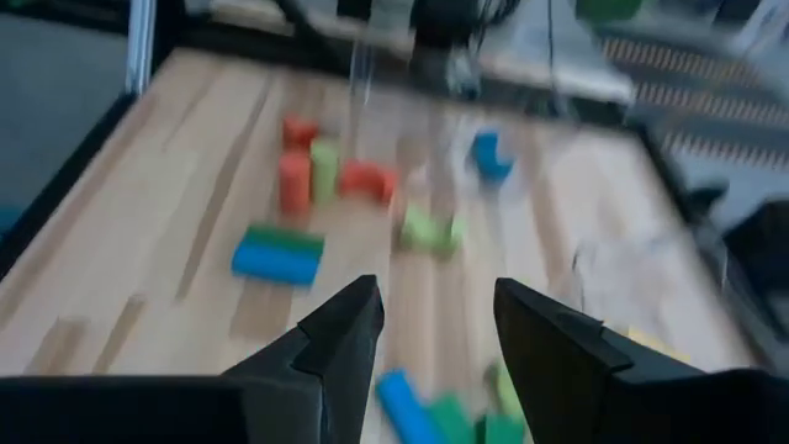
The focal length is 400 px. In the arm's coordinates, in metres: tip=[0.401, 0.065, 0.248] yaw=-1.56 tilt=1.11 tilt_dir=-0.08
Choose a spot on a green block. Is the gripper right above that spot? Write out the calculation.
Green block: at (264, 234)
Spot straight below the gripper: below the image
Gap right in the image ≈ -0.105 m
Gap up in the image ≈ 0.191 m
Image right, in the arm's axes = (cos(yaw), sin(yaw)) = (cos(-1.56), sin(-1.56)) = (0.011, -1.000)
Image up, in the arm's axes = (-sin(yaw), cos(yaw)) = (1.000, 0.011)
Move = gap right × image right + gap up × image up = -0.105 × (0.011, -1.000) + 0.191 × (1.000, 0.011) = (0.190, 0.107) m
New position = tip + move = (0.401, 0.065) + (0.190, 0.107) = (0.591, 0.172) m
Distance to move = √(0.190² + 0.107²) = 0.218 m
Lined up (within 0.02 m)? 0.218 ≥ 0.02, so no
